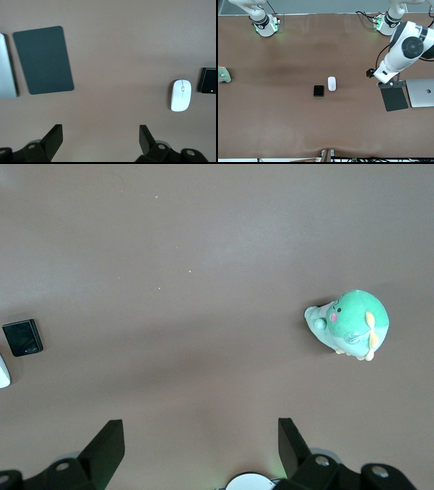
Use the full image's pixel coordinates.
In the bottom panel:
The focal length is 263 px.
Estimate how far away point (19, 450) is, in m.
0.721
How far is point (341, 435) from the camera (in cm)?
69.1
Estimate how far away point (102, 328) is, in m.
0.646
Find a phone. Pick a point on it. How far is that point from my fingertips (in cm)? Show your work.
Where the fingertips would meet: at (201, 423), depth ≈ 16.4 cm
Phone: at (22, 338), depth ≈ 64.1 cm
Forward = object depth − fingertip depth = 64.1 − 16.4 = 47.7 cm
Right of the fingertips ≈ -47.2 cm
Down from the fingertips ≈ -3.5 cm
Distance = √(forward² + right² + down²) = √(47.7² + (-47.2)² + (-3.5)²) = 67.2 cm
